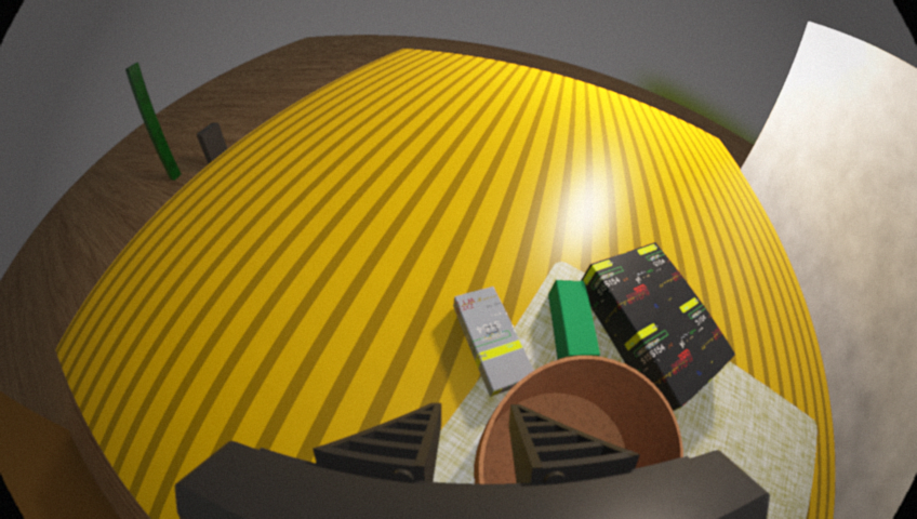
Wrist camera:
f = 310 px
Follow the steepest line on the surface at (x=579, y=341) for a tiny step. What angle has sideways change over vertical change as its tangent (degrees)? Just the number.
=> 90
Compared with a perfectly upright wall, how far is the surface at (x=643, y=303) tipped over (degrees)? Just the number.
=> 90
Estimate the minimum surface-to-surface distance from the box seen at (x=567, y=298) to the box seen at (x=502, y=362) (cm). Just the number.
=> 3
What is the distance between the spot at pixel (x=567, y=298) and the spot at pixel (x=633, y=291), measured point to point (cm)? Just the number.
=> 6
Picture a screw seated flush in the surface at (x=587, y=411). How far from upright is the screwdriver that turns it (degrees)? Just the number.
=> 0
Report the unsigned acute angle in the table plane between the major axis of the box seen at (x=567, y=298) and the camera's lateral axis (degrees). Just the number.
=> 88
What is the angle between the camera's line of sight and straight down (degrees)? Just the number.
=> 40
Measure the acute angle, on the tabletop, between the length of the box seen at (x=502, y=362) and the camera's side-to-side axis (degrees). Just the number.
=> 71
